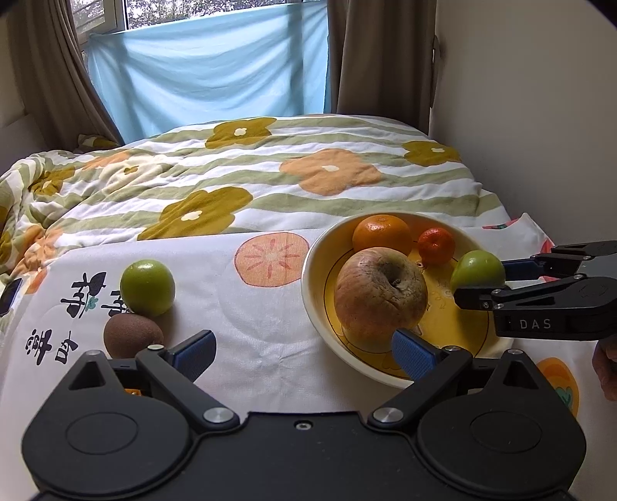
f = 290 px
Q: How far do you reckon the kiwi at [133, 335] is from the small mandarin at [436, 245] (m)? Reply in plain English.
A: Straight-line distance, the kiwi at [133, 335] to the small mandarin at [436, 245]: 0.290 m.
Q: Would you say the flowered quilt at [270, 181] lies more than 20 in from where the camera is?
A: Yes
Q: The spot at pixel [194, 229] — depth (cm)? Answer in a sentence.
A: In this image, the depth of the spot at pixel [194, 229] is roughly 62.5 cm.
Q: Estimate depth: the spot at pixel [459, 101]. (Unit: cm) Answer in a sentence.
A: The spot at pixel [459, 101] appears at a camera distance of 96.1 cm.
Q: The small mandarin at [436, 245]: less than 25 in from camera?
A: Yes
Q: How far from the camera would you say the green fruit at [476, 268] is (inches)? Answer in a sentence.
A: The green fruit at [476, 268] appears at a camera distance of 8.2 in.
